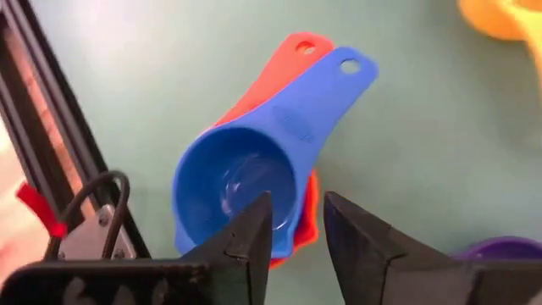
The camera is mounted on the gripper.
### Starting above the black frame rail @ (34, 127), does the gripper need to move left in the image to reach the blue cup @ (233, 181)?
No.

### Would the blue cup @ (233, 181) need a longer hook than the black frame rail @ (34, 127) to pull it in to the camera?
No.

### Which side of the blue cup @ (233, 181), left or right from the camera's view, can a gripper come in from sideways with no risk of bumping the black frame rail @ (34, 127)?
Right.

